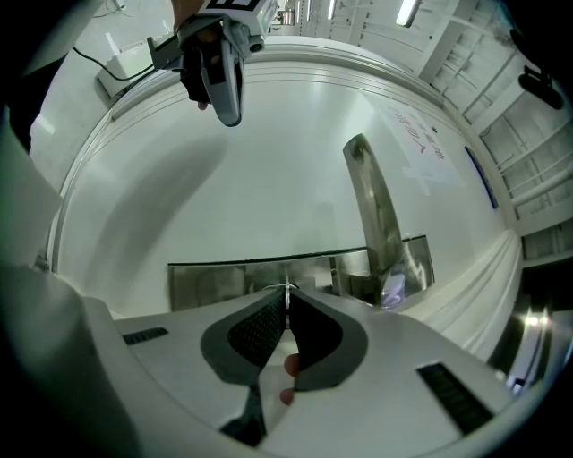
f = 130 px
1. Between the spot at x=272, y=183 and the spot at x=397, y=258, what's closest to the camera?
spot at x=397, y=258
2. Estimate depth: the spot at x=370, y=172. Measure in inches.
3.5
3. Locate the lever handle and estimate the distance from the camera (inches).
x=373, y=211, 3.4 inches
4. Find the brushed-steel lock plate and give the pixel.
x=215, y=273
